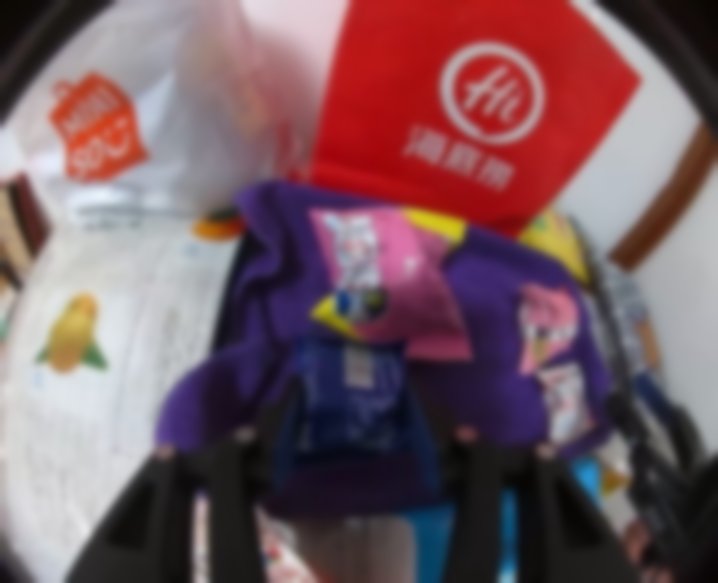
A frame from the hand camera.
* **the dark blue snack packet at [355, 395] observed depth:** 11 centimetres
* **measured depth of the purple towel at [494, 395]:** 18 centimetres
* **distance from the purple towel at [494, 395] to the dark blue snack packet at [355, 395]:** 13 centimetres
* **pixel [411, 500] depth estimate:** 10 centimetres
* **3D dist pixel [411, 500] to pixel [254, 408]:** 9 centimetres
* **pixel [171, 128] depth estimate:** 11 centimetres
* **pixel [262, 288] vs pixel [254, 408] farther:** pixel [262, 288]
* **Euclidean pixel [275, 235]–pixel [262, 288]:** 4 centimetres
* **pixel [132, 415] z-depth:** 11 centimetres
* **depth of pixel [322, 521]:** 12 centimetres
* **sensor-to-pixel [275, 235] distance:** 17 centimetres
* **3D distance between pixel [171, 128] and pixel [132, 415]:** 17 centimetres
